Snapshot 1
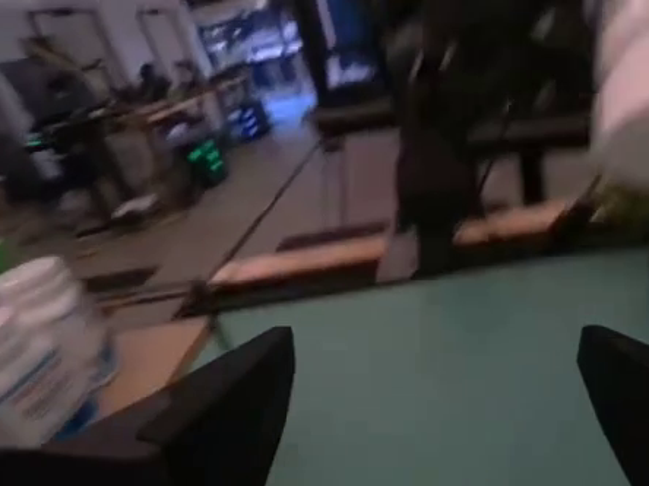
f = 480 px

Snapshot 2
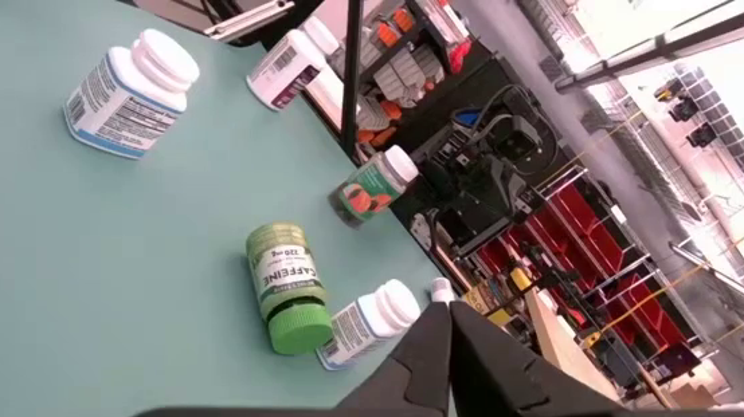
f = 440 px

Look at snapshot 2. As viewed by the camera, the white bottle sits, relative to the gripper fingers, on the left.
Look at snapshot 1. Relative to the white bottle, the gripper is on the right.
